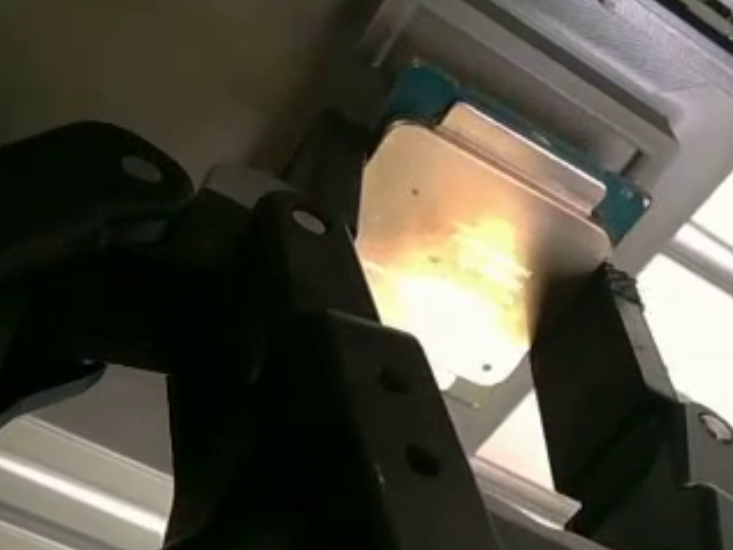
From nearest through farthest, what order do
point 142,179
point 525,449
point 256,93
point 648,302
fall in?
point 142,179
point 256,93
point 648,302
point 525,449

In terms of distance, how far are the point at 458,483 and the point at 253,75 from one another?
4.26 inches

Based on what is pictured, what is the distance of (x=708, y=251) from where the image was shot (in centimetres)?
19.1

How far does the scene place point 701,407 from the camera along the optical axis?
0.403 ft

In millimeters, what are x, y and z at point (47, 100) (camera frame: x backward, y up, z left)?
(-173, 32, 58)

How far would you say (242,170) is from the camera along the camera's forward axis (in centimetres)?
12.7

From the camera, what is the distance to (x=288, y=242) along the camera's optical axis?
4.40 inches

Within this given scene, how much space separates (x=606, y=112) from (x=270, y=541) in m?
0.11

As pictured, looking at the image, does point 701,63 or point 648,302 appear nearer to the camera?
point 701,63

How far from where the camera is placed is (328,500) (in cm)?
7.7

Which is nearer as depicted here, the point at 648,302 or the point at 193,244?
the point at 193,244

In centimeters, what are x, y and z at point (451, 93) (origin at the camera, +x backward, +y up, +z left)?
(-13.6, 2.7, -1.3)

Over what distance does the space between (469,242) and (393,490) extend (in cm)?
7.9

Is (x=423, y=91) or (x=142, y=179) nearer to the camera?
(x=142, y=179)

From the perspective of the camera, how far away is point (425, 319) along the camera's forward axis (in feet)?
0.50

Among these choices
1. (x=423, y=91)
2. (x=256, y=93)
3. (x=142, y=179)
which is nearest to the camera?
(x=142, y=179)

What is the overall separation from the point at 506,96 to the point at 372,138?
0.097 feet

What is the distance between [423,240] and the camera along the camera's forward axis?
0.15m

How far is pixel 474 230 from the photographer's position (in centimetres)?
14.7

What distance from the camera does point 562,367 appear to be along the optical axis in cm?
14.8

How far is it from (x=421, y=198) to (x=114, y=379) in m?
0.10

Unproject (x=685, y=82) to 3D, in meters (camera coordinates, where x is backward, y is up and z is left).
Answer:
(-0.160, 0.035, -0.057)

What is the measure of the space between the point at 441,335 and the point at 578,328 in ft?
0.07
